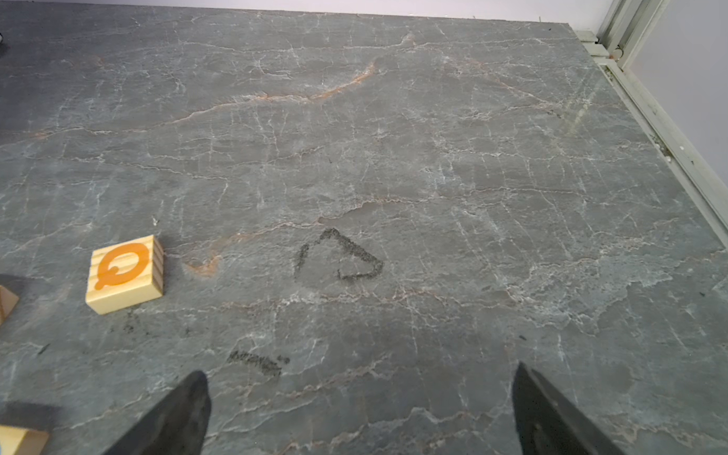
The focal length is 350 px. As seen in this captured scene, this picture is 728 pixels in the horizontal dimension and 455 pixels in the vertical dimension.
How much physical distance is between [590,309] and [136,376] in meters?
0.226

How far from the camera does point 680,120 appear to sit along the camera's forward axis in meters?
0.343

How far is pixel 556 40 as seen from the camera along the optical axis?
0.356 meters

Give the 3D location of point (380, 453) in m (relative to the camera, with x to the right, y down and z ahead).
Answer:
(0.007, 0.086, 0.154)

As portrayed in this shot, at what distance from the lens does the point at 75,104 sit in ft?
0.902

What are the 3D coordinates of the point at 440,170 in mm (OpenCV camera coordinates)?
(53, -38, 246)

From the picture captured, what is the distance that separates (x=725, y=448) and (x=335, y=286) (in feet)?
0.592

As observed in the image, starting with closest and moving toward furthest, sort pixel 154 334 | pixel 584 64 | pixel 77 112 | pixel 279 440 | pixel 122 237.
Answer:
pixel 279 440, pixel 154 334, pixel 122 237, pixel 77 112, pixel 584 64

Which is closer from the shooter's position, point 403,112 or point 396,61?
point 403,112

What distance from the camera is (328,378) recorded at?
0.555 feet

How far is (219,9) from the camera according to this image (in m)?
0.372

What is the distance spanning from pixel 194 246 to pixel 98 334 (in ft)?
0.191

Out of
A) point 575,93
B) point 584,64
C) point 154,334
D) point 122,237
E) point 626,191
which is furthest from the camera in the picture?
point 584,64

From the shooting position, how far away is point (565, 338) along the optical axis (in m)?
0.184

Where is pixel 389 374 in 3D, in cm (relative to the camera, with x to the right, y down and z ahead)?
(1.2, 6.3, 17.1)

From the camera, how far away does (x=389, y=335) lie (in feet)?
0.594

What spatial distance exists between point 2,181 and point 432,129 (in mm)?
300

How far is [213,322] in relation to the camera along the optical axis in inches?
7.15

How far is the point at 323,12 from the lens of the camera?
0.381 m

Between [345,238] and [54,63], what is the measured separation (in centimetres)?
32.1

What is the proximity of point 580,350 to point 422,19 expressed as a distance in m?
0.334

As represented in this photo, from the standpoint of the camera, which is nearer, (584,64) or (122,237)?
(122,237)

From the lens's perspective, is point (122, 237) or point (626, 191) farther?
point (626, 191)
